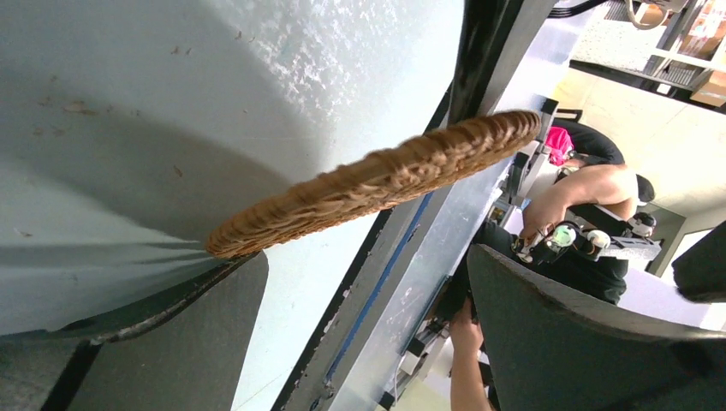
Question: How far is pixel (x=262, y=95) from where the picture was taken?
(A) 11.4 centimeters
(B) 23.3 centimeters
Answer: (A)

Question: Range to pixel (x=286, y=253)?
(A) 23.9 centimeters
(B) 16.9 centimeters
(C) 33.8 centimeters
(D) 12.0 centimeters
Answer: (B)

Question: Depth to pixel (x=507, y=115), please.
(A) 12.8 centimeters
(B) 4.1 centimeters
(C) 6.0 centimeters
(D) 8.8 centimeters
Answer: (D)

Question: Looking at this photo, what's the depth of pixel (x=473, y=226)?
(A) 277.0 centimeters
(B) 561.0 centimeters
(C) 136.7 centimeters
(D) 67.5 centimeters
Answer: (D)

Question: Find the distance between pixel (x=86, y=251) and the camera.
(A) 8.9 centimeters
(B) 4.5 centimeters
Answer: (A)

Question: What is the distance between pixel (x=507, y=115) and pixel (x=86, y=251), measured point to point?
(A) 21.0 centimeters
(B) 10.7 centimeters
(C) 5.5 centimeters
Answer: (B)

